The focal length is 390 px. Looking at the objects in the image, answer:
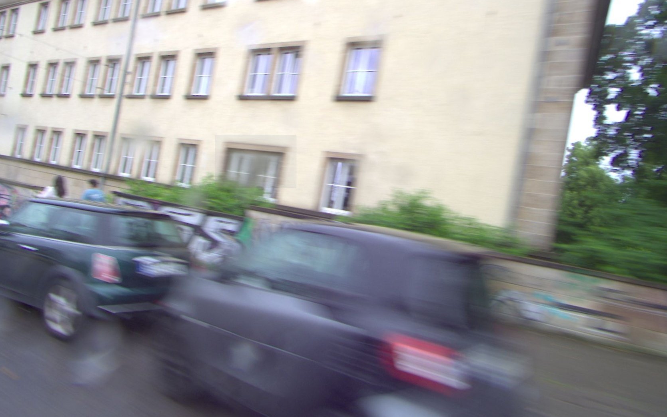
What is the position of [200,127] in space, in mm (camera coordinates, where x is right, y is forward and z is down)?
(-5621, 16680, -3265)

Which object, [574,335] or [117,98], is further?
[117,98]

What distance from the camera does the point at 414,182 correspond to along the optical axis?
11950 millimetres

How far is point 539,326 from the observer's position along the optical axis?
7.27 m

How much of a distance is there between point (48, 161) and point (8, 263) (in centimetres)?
2226

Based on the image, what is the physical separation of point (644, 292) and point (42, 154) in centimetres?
2814

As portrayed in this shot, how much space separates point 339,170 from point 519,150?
666 centimetres

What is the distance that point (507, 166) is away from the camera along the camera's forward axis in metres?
10.8

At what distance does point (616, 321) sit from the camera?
6.93 meters

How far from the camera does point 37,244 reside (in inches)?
171

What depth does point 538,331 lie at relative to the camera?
7257 mm

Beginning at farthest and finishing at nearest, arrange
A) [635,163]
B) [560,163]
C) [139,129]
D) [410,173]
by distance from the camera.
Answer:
1. [635,163]
2. [139,129]
3. [410,173]
4. [560,163]

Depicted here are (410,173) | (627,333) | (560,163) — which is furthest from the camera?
(410,173)

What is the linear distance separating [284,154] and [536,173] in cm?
815

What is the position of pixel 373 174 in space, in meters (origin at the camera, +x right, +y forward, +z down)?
(1.26, 12.63, -1.03)

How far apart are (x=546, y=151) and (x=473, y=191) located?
200 centimetres

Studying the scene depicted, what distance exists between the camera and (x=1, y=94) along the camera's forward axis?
2649 centimetres

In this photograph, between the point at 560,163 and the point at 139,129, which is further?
the point at 139,129

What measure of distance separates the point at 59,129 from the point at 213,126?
1200cm

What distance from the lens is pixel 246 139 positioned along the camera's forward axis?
15.4 meters

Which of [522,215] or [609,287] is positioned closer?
[609,287]

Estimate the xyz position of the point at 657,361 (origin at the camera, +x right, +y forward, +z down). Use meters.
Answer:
(5.31, 6.49, 2.42)

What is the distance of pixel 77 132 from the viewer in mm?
21232
